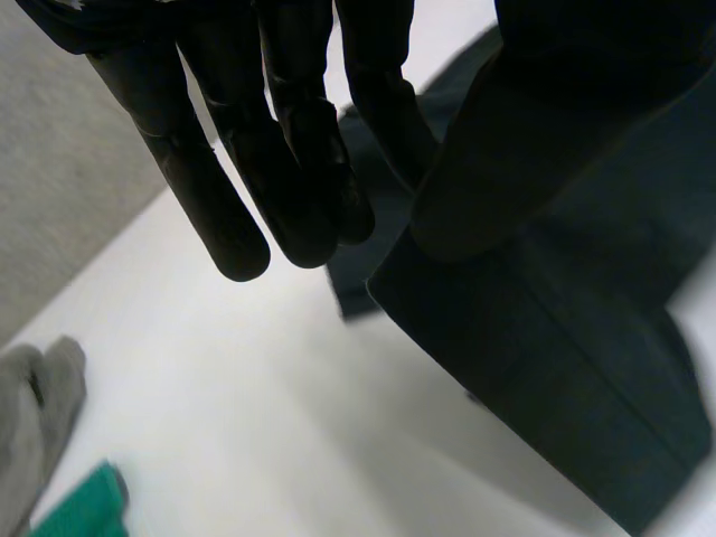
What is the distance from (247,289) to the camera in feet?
1.47

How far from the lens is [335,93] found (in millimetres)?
640

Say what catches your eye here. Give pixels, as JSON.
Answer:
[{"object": "cloth", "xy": [559, 337]}]
